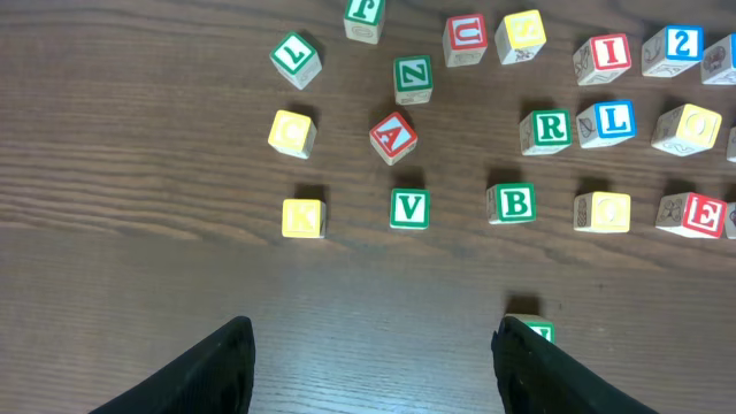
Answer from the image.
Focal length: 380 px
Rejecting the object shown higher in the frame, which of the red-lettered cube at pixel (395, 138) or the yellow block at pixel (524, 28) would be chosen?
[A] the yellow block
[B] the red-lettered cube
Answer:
B
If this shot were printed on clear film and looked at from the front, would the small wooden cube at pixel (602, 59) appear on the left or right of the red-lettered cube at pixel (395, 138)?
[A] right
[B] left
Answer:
A
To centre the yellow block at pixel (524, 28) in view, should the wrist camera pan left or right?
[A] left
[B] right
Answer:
B
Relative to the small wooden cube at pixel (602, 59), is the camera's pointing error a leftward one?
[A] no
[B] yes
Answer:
B
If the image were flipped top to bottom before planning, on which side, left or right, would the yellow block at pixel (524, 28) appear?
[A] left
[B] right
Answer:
B
